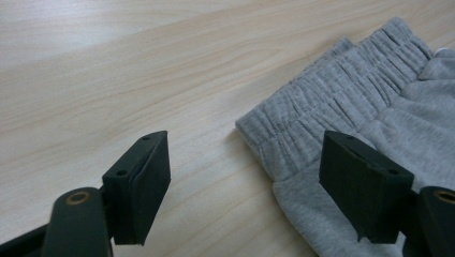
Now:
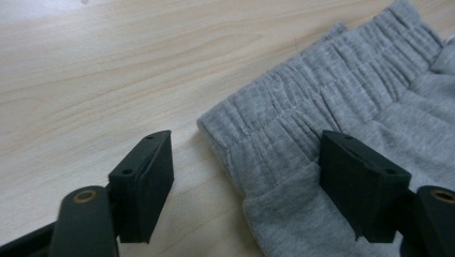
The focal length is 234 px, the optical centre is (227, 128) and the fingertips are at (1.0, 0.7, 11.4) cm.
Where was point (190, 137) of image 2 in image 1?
[227, 135]
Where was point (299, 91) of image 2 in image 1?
[317, 97]
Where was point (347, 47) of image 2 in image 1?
[348, 64]
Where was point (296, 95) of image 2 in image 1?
[314, 100]
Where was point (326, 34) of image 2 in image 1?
[334, 48]
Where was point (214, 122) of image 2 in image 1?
[248, 125]
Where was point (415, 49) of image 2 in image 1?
[405, 62]
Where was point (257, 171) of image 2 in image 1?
[282, 162]
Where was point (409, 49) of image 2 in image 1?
[400, 62]
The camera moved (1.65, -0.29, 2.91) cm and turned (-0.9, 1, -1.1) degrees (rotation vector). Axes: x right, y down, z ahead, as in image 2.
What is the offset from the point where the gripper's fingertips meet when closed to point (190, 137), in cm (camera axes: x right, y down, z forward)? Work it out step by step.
Same point in image 1: (227, 135)
Lens distortion: small
Without the rotation = (227, 135) rotated by (0.9, -1, 1.1) degrees = (223, 131)
Shift in x = 223 − 190 = 33 px
Pixels from centre = 223 − 227 = -4 px
Depth = (focal length × move right − pixels from centre × move ahead) ÷ shift = (234 × 1.65 − (-4) × 2.91) ÷ 33 = (386.1 − (-11.64)) ÷ 33 = 397.74 ÷ 33 = 12.1 cm
Right of the camera = (x − centre x) × depth ÷ focal length = (190 − 227) × 12.1 ÷ 234 = -1.9 cm
Down from the camera = (y − centre y) × depth ÷ focal length = (137 − 128) × 12.1 ÷ 234 = 0.5 cm
From the fingertips = (right, down, depth) − fingertips = (-1.9, 0.5, 12.1) − (1.0, 0.7, 11.4) = (-2.9, -0.2, 0.7) cm
If I closed now, would that point be between the fingertips? maybe
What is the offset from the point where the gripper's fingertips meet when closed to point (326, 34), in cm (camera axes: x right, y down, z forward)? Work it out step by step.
Same point in image 1: (334, 48)
Lens distortion: small, but there's too little parallax to triangulate reliably
Depth ≈ 16.1 cm
Right of the camera = (x − centre x) × depth ÷ focal length = (326 − 227) × 16.1 ÷ 234 = 6.8 cm
Down from the camera = (y − centre y) × depth ÷ focal length = (34 − 128) × 16.1 ÷ 234 = -6.5 cm
From the fingertips = (right, down, depth) − fingertips = (6.8, -6.5, 16.1) − (1.0, 0.7, 11.4) = (5.8, -7.2, 4.7) cm
If I closed now, would that point be between the fingertips? no
